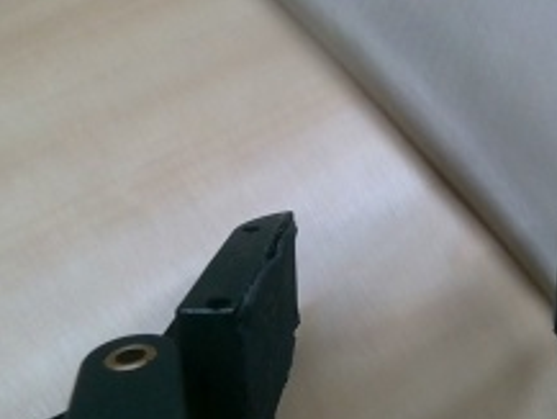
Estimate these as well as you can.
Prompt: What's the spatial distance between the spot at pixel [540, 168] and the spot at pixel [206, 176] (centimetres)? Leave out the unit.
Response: 8.1

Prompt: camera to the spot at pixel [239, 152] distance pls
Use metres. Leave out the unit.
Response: 0.139

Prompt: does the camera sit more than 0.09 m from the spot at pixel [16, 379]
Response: yes

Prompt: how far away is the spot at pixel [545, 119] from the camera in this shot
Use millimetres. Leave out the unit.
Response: 135

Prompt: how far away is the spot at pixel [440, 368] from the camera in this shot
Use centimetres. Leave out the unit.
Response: 11.0

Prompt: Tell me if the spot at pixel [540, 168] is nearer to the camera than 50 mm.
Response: no

